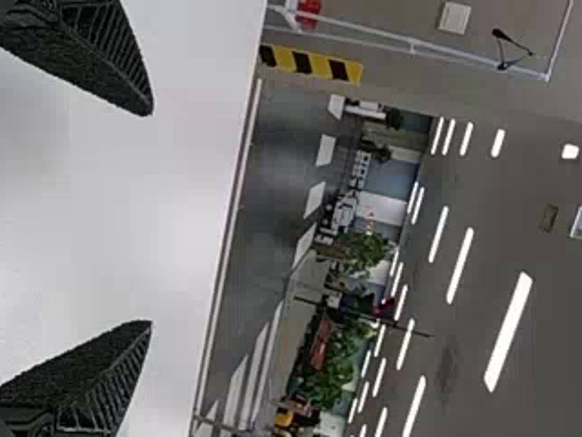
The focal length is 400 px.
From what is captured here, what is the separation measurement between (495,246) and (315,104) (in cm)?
299.2

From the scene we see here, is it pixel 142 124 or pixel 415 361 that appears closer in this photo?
pixel 142 124

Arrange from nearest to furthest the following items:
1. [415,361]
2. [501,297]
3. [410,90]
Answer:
1. [410,90]
2. [501,297]
3. [415,361]

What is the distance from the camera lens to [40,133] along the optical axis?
0.724 ft

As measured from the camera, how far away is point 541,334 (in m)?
3.211

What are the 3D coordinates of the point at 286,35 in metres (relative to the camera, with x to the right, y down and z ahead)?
(-0.020, -0.895, 1.918)

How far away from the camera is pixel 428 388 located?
6.089 m

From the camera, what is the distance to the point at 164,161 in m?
0.350

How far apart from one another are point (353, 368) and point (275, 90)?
8779 mm

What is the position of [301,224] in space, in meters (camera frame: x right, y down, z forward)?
(0.177, 0.103, 6.561)

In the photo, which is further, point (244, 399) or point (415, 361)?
point (415, 361)

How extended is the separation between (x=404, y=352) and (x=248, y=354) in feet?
13.759

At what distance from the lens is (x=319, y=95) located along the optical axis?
17.645 feet

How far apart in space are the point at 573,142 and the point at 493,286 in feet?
8.979

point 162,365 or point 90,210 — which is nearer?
point 90,210

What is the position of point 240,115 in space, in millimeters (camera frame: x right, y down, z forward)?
(-61, -126, 487)

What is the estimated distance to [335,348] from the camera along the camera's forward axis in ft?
35.663

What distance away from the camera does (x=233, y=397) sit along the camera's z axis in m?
4.777

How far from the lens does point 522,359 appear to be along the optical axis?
11.235 ft

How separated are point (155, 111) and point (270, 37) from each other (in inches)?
71.59

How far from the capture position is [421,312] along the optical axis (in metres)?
8.011

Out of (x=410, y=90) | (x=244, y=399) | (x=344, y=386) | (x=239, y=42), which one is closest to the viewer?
(x=239, y=42)

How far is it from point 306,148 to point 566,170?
3.088 m
